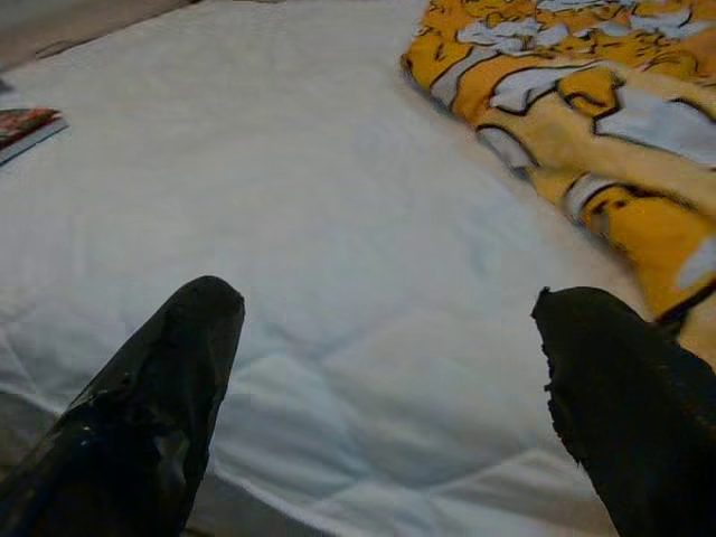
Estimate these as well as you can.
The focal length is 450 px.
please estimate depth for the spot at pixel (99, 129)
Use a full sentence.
Along the camera's viewing axis, the spot at pixel (99, 129) is 59 cm out.
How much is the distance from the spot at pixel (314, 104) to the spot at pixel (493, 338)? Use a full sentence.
Measured point to point, the spot at pixel (314, 104) and the spot at pixel (493, 338) are 43 cm apart.
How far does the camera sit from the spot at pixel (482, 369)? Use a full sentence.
From the viewpoint of this photo, the spot at pixel (482, 369) is 29 cm away.
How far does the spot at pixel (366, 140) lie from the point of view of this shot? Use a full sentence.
The spot at pixel (366, 140) has a depth from the camera of 51 cm.
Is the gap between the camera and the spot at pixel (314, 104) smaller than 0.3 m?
No
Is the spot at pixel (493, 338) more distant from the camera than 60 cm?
No
